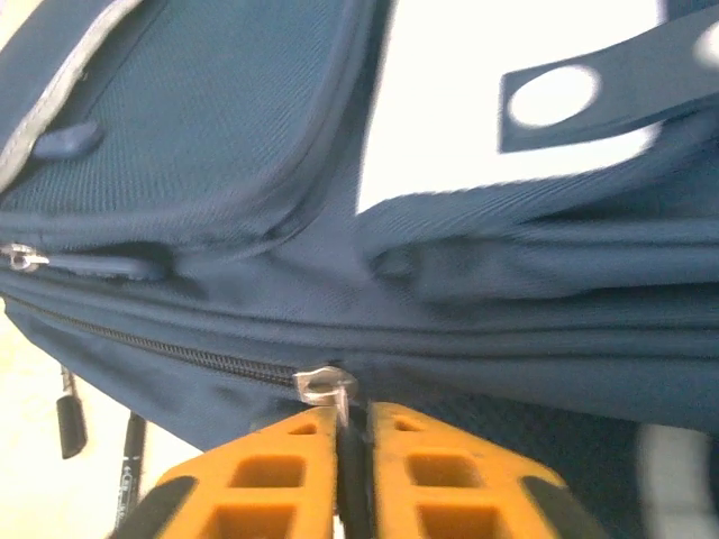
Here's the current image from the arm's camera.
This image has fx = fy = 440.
[request] Is the surface at x=276, y=502 or is the surface at x=57, y=432 the farther one from the camera?
[reply] The surface at x=57, y=432.
[request] Could you tell me how far apart the surface at x=142, y=429 and the surface at x=192, y=480 really are? A rough figure will do.
[reply] About 25 centimetres.
[request] Guess how far the surface at x=140, y=430 is from the lens. A rough figure will do.
[reply] About 28 centimetres.
[request] Between the surface at x=107, y=434 and the surface at x=192, y=480, which is further from where the shot was taken?
[reply] The surface at x=107, y=434.
